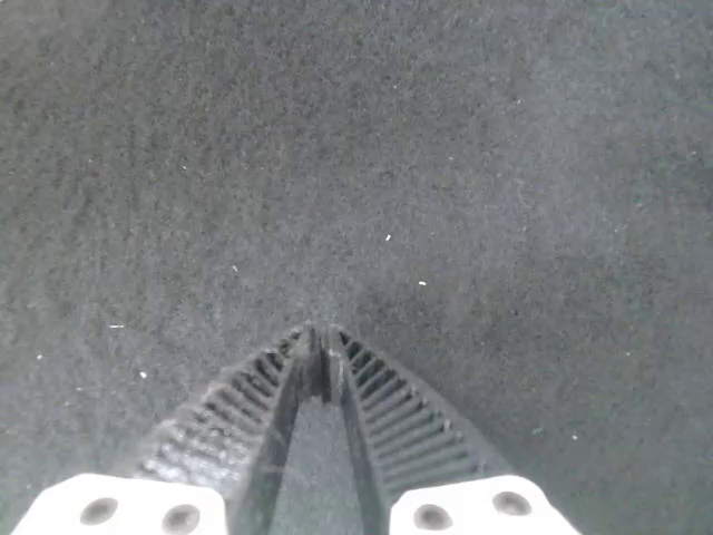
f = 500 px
Measured in 3D, the distance from point (480,202) to point (631,138) is 5.0 centimetres.
The vector from point (432,327) to point (343,56) has a length of 8.7 centimetres.
Along the camera's viewing axis, point (432,327) is 15.1 centimetres out.
